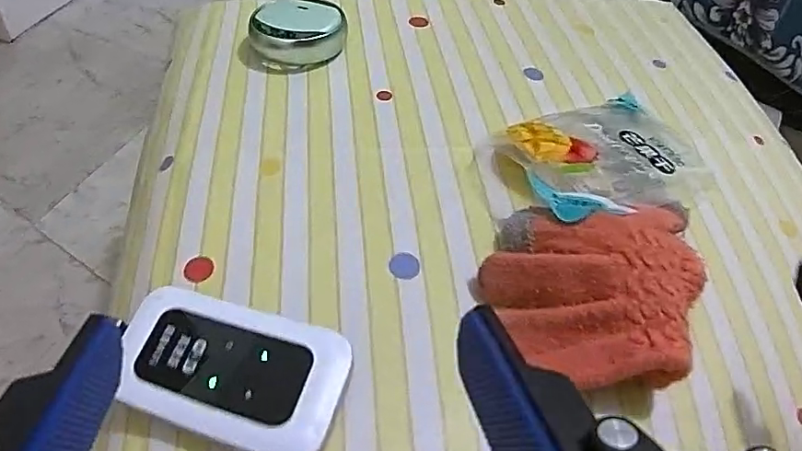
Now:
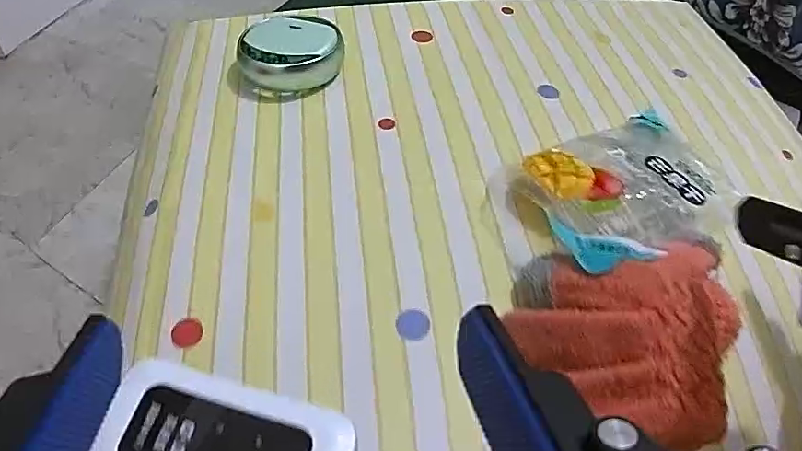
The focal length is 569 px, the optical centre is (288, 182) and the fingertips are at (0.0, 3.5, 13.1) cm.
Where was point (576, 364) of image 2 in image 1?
[552, 302]
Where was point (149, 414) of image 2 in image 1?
[164, 335]
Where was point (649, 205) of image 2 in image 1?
[621, 171]
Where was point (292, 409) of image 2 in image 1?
[295, 329]
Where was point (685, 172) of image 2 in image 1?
[657, 146]
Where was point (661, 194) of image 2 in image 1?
[633, 162]
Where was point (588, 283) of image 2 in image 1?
[562, 231]
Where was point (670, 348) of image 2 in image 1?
[637, 289]
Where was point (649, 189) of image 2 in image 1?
[622, 157]
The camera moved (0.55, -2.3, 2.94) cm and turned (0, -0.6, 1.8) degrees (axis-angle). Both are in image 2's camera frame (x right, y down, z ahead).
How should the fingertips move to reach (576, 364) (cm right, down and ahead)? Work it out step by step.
Match in image 1: (552, 302)
Lens distortion: too large to triangulate
Estimated depth ≈ 19.4 cm
Right of the camera ≈ 11.3 cm
Down from the camera ≈ 7.1 cm
From the fingertips = (right, down, depth) − fingertips = (11.3, 7.1, 19.4) − (0.0, 3.5, 13.1) = (11.3, 3.6, 6.3) cm
Would the fingertips close on that exact spot? no
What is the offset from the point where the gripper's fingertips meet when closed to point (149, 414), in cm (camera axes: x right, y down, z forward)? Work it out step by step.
Match in image 1: (164, 335)
Lens distortion: too large to triangulate
Estimated depth ≈ 20.1 cm
Right of the camera ≈ -5.3 cm
Down from the camera ≈ 8.9 cm
From the fingertips = (right, down, depth) − fingertips = (-5.3, 8.9, 20.1) − (0.0, 3.5, 13.1) = (-5.3, 5.4, 7.0) cm
Would the fingertips close on that exact spot? no
